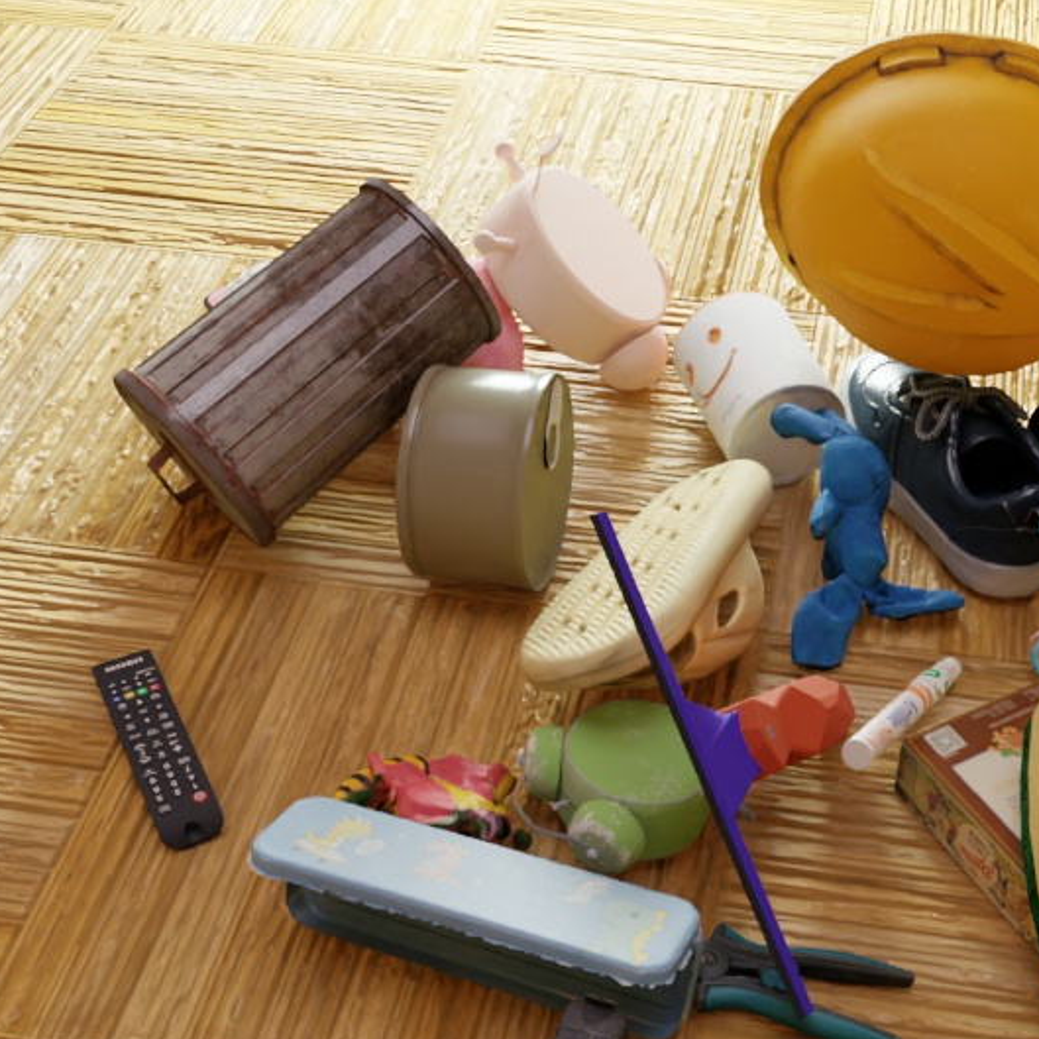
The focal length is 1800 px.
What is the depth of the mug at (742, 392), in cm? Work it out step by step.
Opposite edges: (708, 303), (809, 474)
Actual size parallel to the image plane ≈ 12.7 cm
Size in the image = √((809 - 708)² + (474 - 303)²) = 199 px
Depth = focal length · actual size / size in the image = 1800 · 12.7 / 199 = 114.9 cm
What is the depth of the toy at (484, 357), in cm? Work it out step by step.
Opposite edges: (209, 293), (524, 366)
Actual size parallel to the image plane ≈ 21.3 cm
Size in the image = √((524 - 209)² + (366 - 293)²) = 323 px
Depth = focal length · actual size / size in the image = 1800 · 21.3 / 323 = 118.7 cm
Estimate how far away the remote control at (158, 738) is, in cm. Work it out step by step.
Opposite edges: (119, 656), (198, 845)
Actual size parallel to the image plane ≈ 10.9 cm
Size in the image = √((198 - 119)² + (845 - 656)²) = 205 px
Depth = focal length · actual size / size in the image = 1800 · 10.9 / 205 = 95.7 cm
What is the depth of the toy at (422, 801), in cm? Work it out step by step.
Opposite edges: (340, 785), (530, 836)
Actual size parallel to the image plane ≈ 10.0 cm
Size in the image = √((530 - 340)² + (836 - 785)²) = 197 px
Depth = focal length · actual size / size in the image = 1800 · 10.0 / 197 = 91.4 cm
